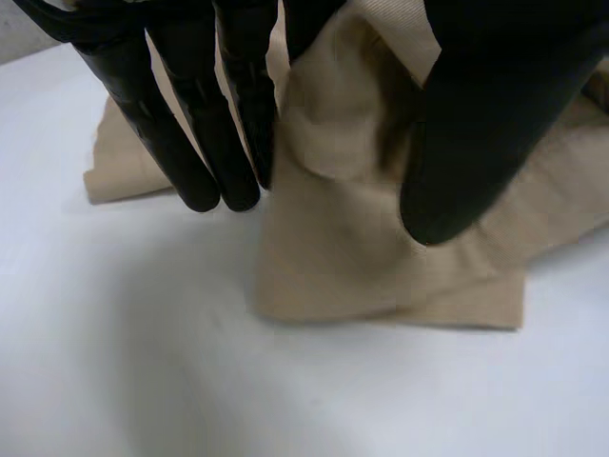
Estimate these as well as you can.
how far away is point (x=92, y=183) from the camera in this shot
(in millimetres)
around 211 millimetres

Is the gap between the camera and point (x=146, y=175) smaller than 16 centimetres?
no

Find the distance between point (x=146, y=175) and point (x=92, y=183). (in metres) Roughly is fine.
around 0.03 metres

